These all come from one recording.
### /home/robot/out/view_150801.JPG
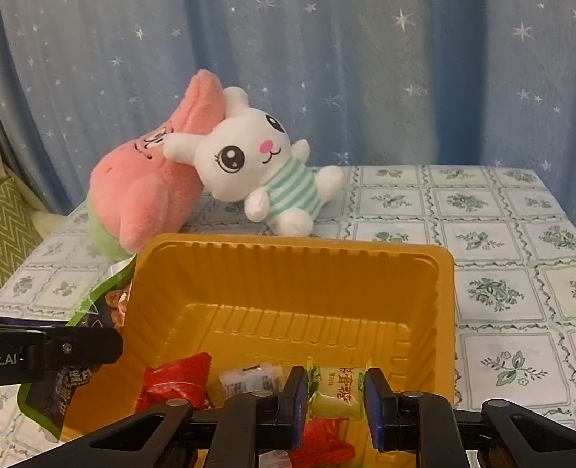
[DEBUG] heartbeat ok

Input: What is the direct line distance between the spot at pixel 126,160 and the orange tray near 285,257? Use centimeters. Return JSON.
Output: {"estimate_cm": 23.3}
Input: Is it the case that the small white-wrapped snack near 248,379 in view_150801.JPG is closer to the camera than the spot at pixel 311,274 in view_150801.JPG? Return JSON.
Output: {"estimate": true}
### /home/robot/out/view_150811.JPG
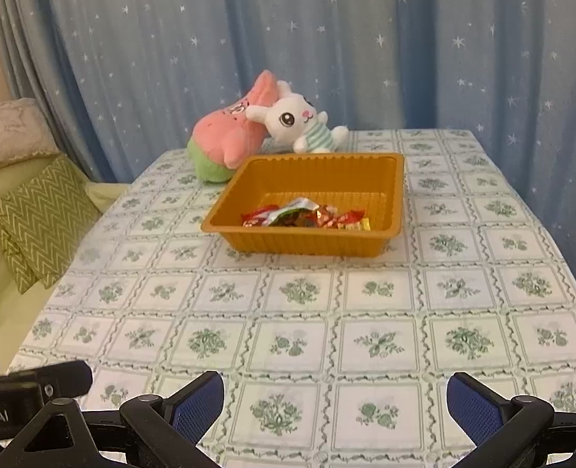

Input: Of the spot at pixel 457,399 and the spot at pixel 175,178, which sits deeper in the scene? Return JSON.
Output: {"estimate": "spot at pixel 175,178"}
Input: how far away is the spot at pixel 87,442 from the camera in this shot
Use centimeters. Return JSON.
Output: {"estimate_cm": 6.3}
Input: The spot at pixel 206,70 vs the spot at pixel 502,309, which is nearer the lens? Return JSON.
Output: {"estimate": "spot at pixel 502,309"}
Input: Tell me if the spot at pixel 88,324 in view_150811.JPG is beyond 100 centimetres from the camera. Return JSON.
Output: {"estimate": false}
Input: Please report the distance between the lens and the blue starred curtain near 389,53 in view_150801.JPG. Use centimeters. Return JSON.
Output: {"estimate_cm": 49.0}
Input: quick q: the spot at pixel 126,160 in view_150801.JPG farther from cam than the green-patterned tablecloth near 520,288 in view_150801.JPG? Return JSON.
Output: {"estimate": true}
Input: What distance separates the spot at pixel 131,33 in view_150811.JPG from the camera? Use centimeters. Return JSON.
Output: {"estimate_cm": 107.6}
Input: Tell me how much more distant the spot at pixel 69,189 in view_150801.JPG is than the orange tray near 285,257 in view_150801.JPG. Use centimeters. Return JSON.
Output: {"estimate_cm": 86.8}
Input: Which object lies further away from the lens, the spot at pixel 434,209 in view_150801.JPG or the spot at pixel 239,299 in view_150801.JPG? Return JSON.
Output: {"estimate": "spot at pixel 434,209 in view_150801.JPG"}
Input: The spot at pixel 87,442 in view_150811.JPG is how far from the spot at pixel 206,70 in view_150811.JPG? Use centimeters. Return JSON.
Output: {"estimate_cm": 114.2}
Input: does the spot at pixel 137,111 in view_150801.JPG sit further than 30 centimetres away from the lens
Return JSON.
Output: {"estimate": true}
